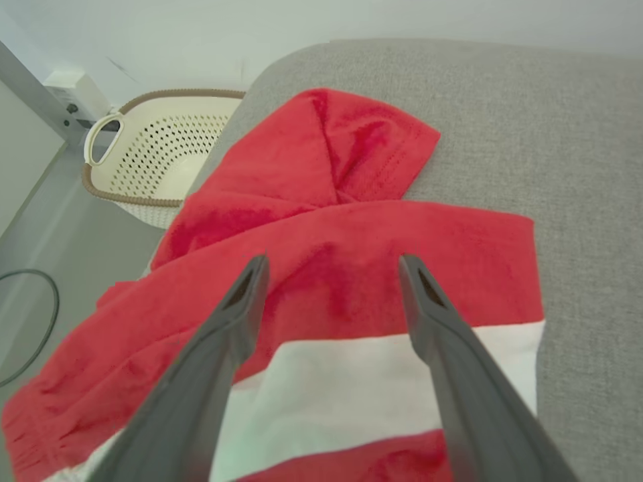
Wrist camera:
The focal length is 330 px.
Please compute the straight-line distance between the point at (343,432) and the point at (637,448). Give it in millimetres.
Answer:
~97 mm
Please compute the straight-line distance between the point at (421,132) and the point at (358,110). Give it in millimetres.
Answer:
~34 mm
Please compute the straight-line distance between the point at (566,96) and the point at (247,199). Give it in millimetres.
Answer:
~195 mm
